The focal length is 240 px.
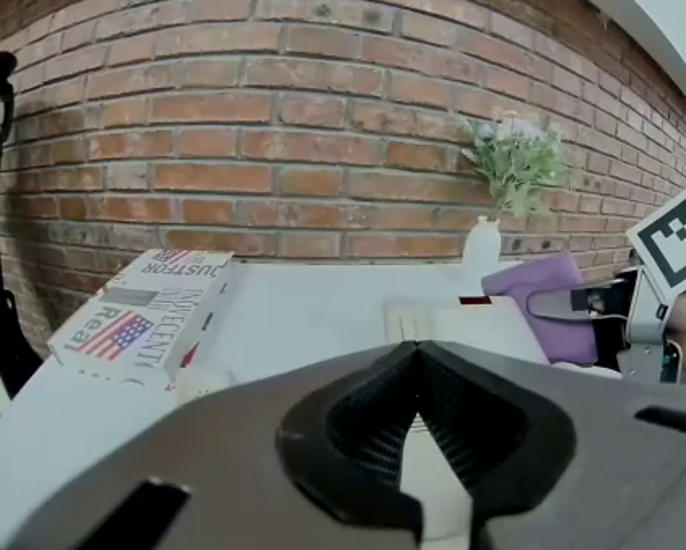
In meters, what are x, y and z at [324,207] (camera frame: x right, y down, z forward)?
(-0.036, -0.119, 0.435)

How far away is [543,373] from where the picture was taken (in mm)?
68

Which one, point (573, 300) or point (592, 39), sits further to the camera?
point (592, 39)

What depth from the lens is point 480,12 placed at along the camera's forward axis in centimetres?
24.4

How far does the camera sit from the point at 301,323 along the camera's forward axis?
1.112 ft

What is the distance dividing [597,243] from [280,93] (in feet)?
3.067

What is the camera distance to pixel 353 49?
0.995 ft

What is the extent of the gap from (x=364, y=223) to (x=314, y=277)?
133 mm

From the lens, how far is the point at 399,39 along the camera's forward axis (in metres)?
0.290

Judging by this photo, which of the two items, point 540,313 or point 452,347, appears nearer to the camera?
point 452,347

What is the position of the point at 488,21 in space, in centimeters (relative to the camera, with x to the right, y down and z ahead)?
(24.5, -47.4, 25.2)

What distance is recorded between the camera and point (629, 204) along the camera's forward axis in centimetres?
43.7

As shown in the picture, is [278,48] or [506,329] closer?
[506,329]

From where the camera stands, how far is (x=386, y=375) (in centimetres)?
9.1

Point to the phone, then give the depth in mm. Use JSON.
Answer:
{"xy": [460, 329], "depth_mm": 221}

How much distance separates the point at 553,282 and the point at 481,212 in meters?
0.297

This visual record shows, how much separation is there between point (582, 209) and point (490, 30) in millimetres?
528

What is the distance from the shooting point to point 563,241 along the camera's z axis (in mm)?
490

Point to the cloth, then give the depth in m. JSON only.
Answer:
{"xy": [532, 280], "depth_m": 0.212}
